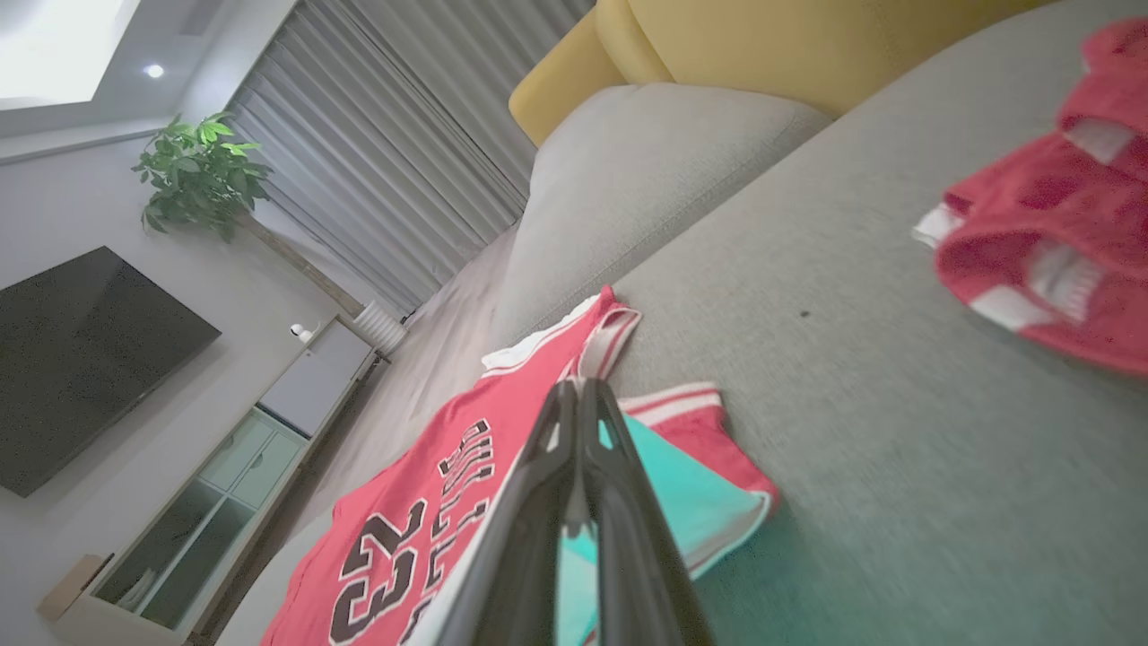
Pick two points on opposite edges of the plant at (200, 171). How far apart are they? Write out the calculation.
Real span ≈ 67.9 cm
Endpoints: (193, 224), (208, 117)
Span in the image = sqrt((208 - 193)^2 + (224 - 117)^2) = 108 px
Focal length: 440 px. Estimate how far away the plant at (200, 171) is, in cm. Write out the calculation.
Distance = focal length * real span / span in the image = 440 * 67.9 / 108 = 276.6 cm
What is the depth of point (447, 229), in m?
3.634
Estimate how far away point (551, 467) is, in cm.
7.9
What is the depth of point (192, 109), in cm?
308.9
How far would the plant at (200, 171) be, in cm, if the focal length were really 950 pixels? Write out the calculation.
Distance = focal length * real span / span in the image = 950 * 67.9 / 108 = 597.3 cm
